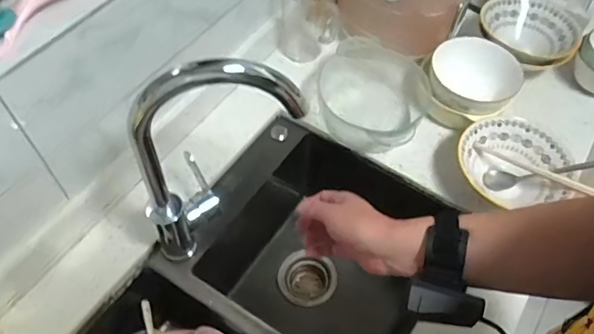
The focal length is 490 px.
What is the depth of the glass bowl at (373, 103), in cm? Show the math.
Edge pixels: (371, 40), (371, 154)
Real size ≈ 19.4 cm
Apparent size = 154 - 40 = 114 px
Depth = focal length · real size / apparent size = 490 · 19.4 / 114 = 83.4 cm
